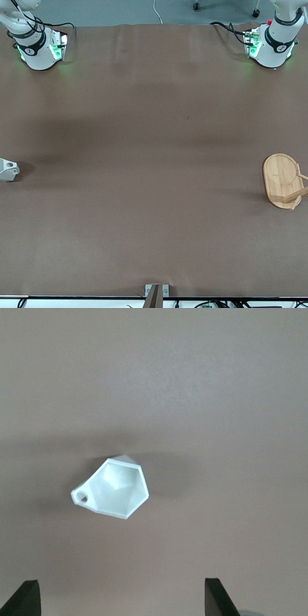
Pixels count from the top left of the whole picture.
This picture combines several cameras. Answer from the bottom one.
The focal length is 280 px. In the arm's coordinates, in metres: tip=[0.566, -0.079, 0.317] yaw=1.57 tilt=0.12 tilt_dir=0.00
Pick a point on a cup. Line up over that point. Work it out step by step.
Cup: at (114, 488)
Where the gripper would land: (132, 474)
Offset right in the image ≈ -0.030 m
Offset up in the image ≈ -0.022 m
Image right, in the arm's axes = (cos(yaw), sin(yaw)) = (cos(1.57), sin(1.57)) = (0.001, 1.000)
Image up, in the arm's axes = (-sin(yaw), cos(yaw)) = (-1.000, 0.001)
Move = offset right × image right + offset up × image up = -0.030 × (0.001, 1.000) + (-0.022) × (-1.000, 0.001) = (0.022, -0.030) m
New position = tip + move = (0.566, -0.079) + (0.022, -0.030) = (0.588, -0.109) m
Distance to move = √(0.022² + (-0.030)²) = 0.037 m
Already lined up (within 0.02 m)? 0.037 ≥ 0.02, so no
